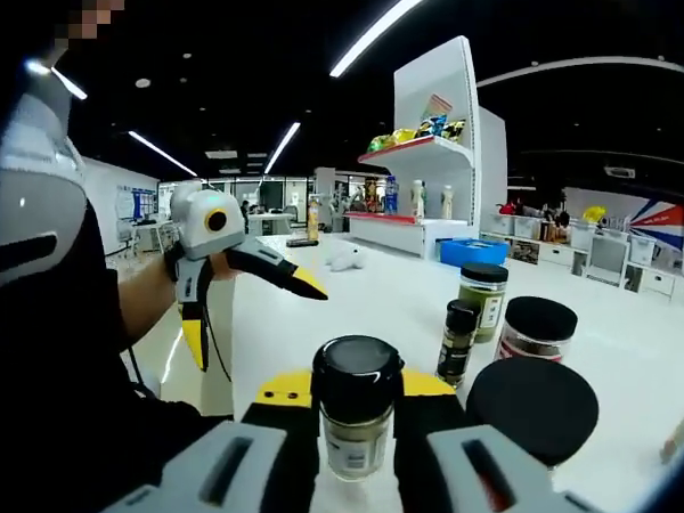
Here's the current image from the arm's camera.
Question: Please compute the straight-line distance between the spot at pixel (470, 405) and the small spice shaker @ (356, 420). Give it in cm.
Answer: 5.9

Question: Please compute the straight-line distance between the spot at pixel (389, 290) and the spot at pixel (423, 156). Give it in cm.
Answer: 85.3

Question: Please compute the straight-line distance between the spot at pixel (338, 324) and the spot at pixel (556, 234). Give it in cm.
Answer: 258.4

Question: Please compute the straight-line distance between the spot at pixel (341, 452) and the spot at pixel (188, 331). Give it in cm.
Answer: 17.9

